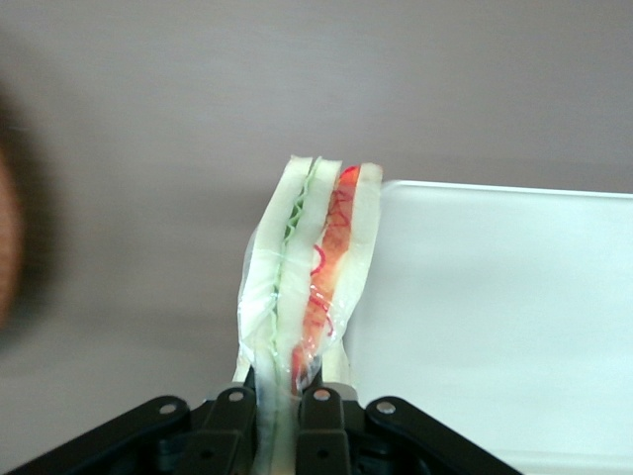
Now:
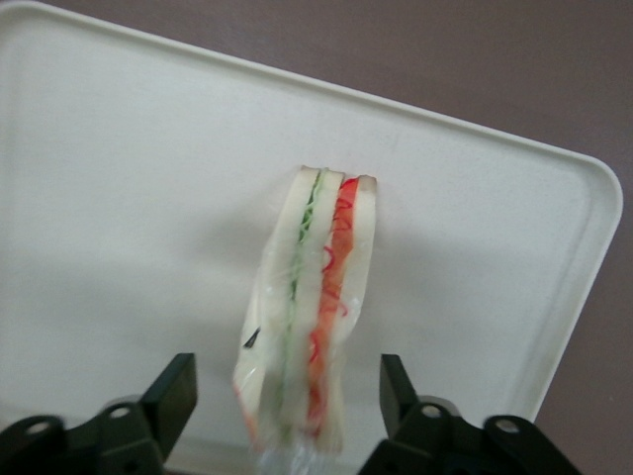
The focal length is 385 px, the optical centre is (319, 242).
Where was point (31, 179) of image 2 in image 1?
[390, 289]
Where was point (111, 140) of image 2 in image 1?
[445, 253]
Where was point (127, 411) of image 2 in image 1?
on the gripper
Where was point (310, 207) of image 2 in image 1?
moved
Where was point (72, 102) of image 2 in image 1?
[419, 233]
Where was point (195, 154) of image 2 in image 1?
[503, 252]
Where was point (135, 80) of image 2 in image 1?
[462, 211]
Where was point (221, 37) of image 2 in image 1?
[520, 169]
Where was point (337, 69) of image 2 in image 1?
[605, 174]
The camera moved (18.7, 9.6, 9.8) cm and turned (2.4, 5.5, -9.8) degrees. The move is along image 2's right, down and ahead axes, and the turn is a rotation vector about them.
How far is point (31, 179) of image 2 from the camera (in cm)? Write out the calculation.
In image 1: (390, 289)
Lens distortion: small
With the camera's turn undone = (390, 289) rotated by (-2.4, -5.5, 9.8) degrees = (343, 313)
Shift in x = 343 - 31 = 312 px
Pixels from centre = 343 - 319 = 24 px
Depth = (focal length * move right - pixels from centre * move ahead) / shift = (385 * 18.7 - 24 * 9.8) / 312 = (7199.5 - 235.2) / 312 = 6964.3 / 312 = 22.3 cm
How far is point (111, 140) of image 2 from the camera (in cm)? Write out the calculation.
In image 1: (445, 253)
Lens distortion: small
With the camera's turn undone = (445, 253) rotated by (-2.4, -5.5, 9.8) degrees = (401, 286)
Shift in x = 401 - 111 = 290 px
Pixels from centre = 401 - 319 = 82 px
Depth = (focal length * move right - pixels from centre * move ahead) / shift = (385 * 18.7 - 82 * 9.8) / 290 = (7199.5 - 803.6) / 290 = 6395.9 / 290 = 22.1 cm
